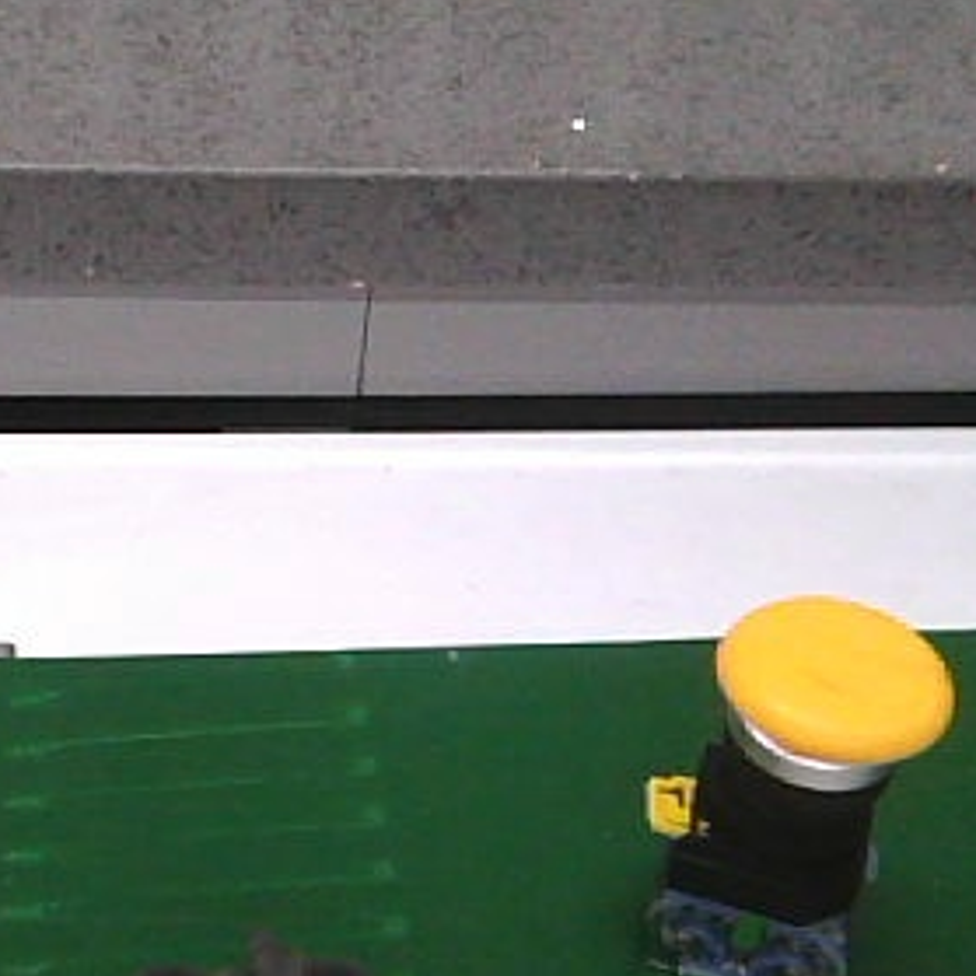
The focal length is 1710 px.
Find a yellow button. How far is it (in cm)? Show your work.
Position in the image: (837, 676)
Edges: (720, 666), (952, 695)
Apparent size = sqrt((952 - 720)^2 + (695 - 666)^2) = 234 px
Physical size ≈ 3.8 cm
Distance from the camera = focal length * physical size / apparent size = 1710 * 3.8 / 234 = 27.8 cm
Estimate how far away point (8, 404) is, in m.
0.575
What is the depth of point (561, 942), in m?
0.337
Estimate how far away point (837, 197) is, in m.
0.520
